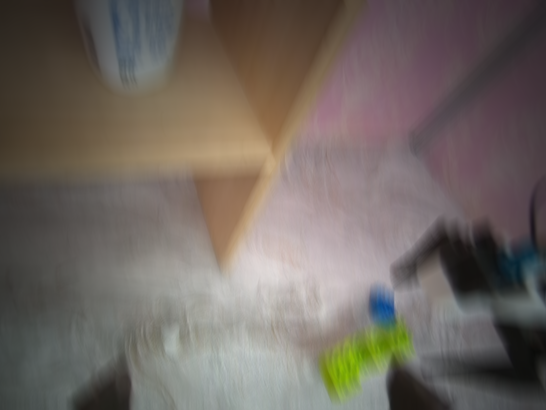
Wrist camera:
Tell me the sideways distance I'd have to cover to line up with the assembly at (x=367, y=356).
Taken left-right from the claw, the assembly at (x=367, y=356) is located 13.6 centimeters right.
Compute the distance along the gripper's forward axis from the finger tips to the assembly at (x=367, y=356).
The gripper's remaining advance to be level with the assembly at (x=367, y=356) is 16.6 centimeters.
